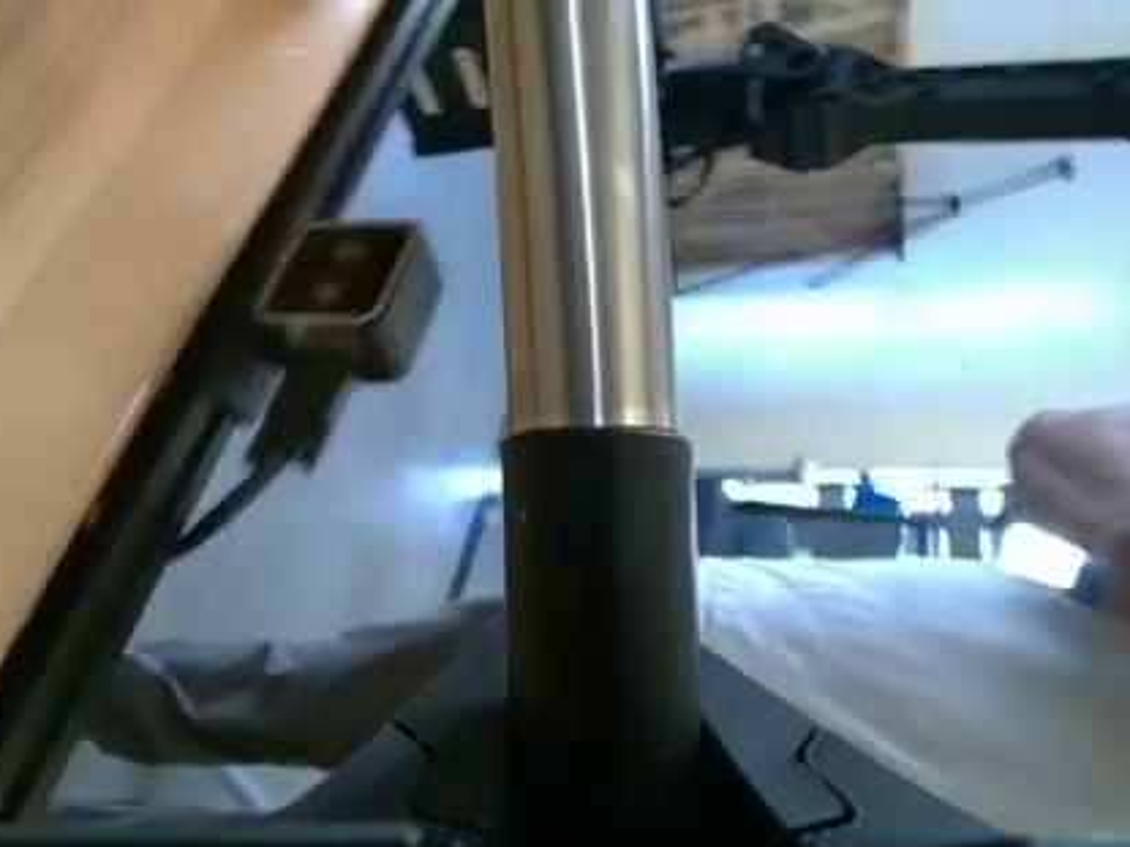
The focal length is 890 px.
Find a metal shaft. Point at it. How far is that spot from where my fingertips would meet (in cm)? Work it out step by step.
Where the fingertips would meet: pixel (572, 653), depth: about 11.0 cm
Metal shaft: pixel (570, 44), depth: about 9.6 cm
Forward = object depth - fingertip depth = 9.6 - 11.0 = -1.4 cm
Right of the fingertips: about -0.1 cm
Down from the fingertips: about -6.9 cm
Distance = sqrt(forward^2 + right^2 + down^2) = sqrt((-1.4)^2 + (-0.1)^2 + (-6.9)^2) = 7.0 cm
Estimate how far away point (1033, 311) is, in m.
2.987
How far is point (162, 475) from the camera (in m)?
0.257
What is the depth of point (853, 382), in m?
3.206
